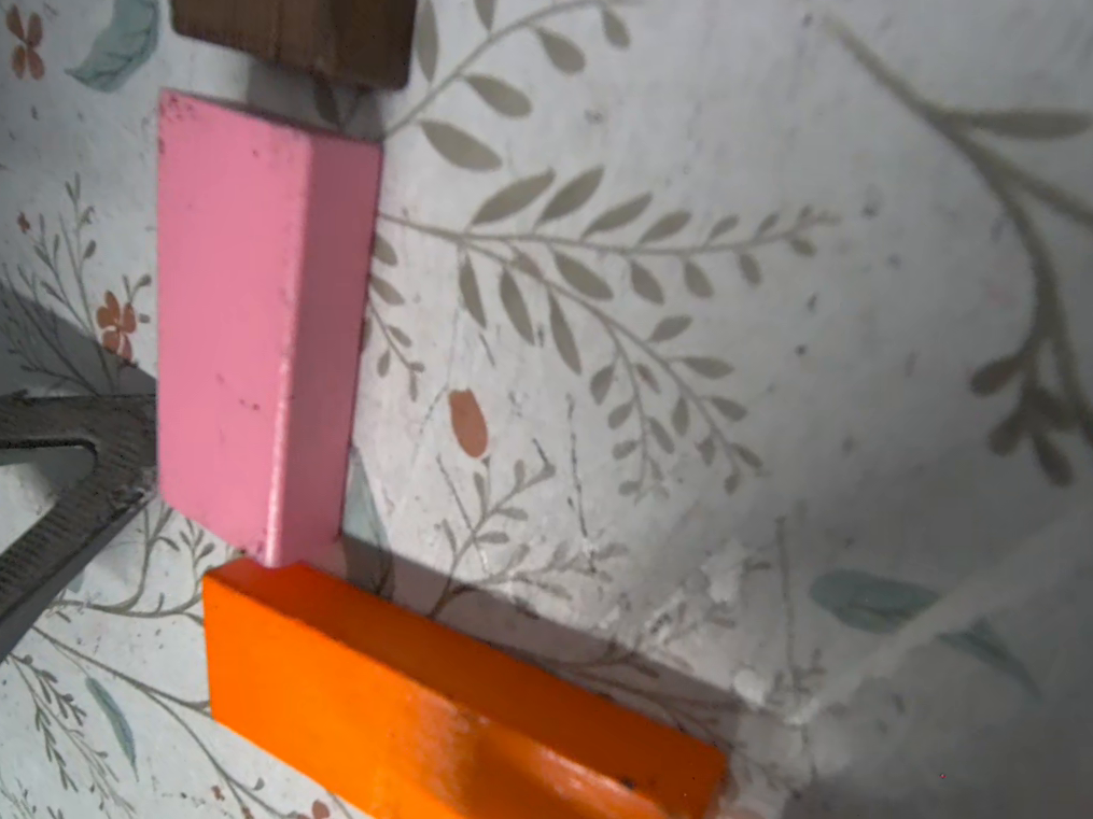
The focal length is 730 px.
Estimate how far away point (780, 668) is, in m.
0.092
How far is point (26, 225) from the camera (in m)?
0.148
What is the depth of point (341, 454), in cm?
11.7
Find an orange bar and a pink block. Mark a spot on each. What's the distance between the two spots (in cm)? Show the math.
Orange bar: at (561, 795), depth ≈ 9.6 cm
Pink block: at (266, 195), depth ≈ 9.5 cm
Difference in the image plane ≈ 8.3 cm
Depth difference = 9.6 - 9.5 = 0.1 cm
Straight-line distance = √(difference in the image plane² + depth difference²) = √(8.3² + 0.1²) = 8.3 cm
